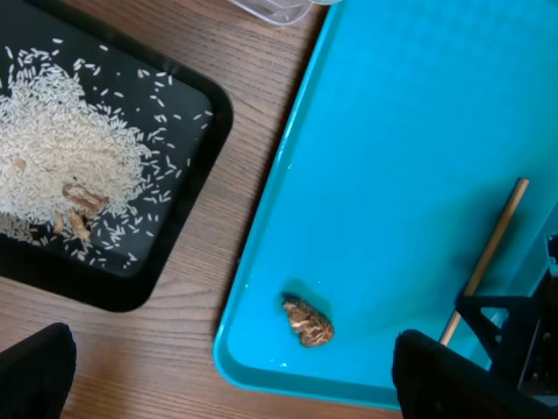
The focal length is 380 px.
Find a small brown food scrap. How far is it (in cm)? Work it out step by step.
Pixel: (310, 325)
Edges: (293, 295), (321, 343)
Apparent size = sqrt((321 - 293)^2 + (343 - 295)^2) = 56 px
Actual size ≈ 4.8 cm
Distance = focal length * actual size / apparent size = 380 * 4.8 / 56 = 32.6 cm
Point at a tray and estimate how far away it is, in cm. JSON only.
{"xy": [450, 105], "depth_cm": 31.5}
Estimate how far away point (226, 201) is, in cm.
31.3
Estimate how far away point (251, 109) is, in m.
0.293
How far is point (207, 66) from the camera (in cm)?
27.7
